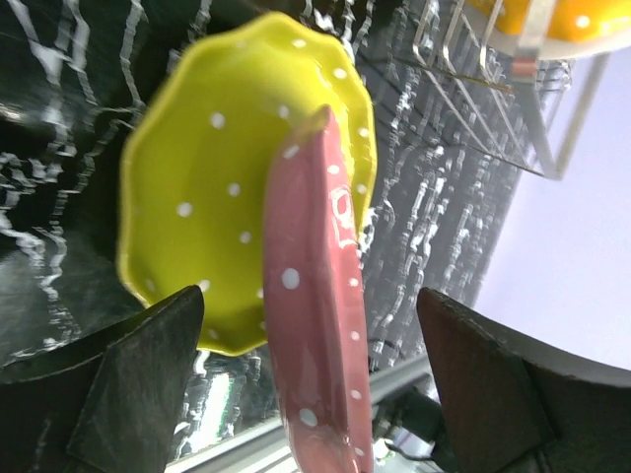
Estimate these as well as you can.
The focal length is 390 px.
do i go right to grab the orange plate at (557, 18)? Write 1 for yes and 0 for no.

1

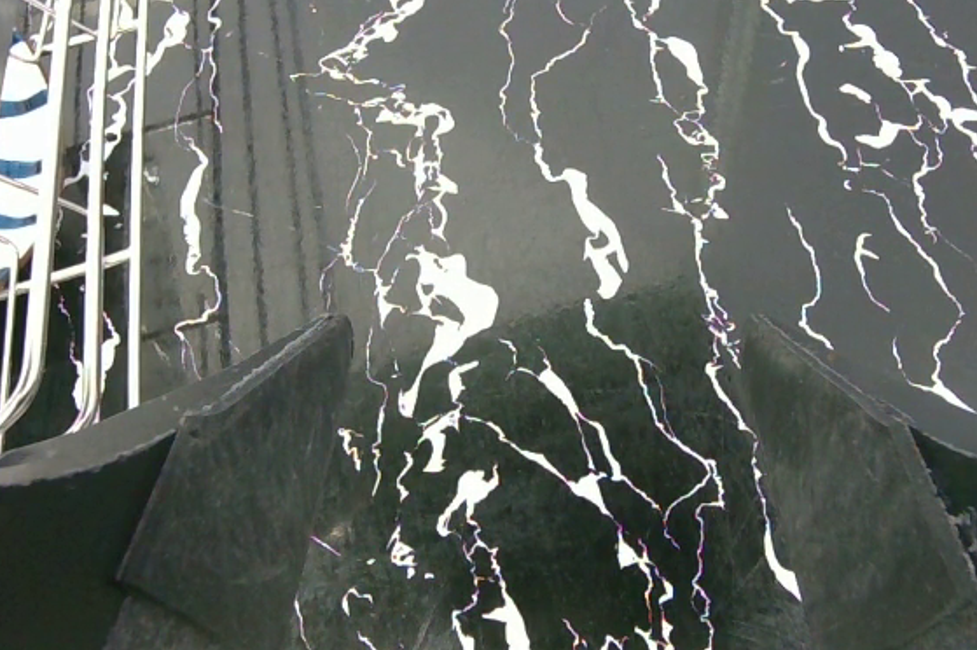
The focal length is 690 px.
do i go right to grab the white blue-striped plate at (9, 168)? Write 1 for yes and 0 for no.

0

